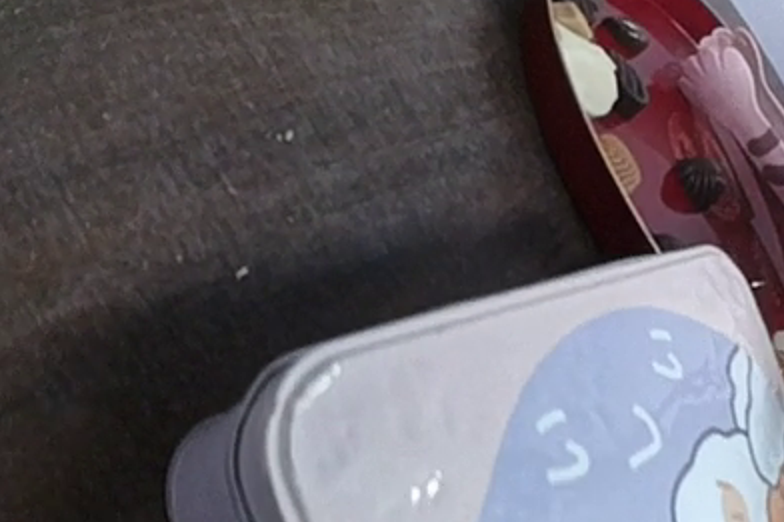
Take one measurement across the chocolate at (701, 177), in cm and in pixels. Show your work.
Physical span ≈ 2.6 cm
Endpoints: (691, 158), (714, 203)
Span in pixels = √((714 - 691)² + (203 - 158)²) = 51 px
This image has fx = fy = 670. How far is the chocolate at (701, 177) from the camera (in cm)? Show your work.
Depth = focal length × physical span / span in pixels = 670 × 2.6 / 51 = 34.2 cm
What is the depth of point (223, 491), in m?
0.10
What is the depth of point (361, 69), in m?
0.22
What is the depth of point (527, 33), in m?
0.28
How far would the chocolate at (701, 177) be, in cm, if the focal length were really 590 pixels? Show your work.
Depth = focal length × physical span / span in pixels = 590 × 2.6 / 51 = 30.1 cm
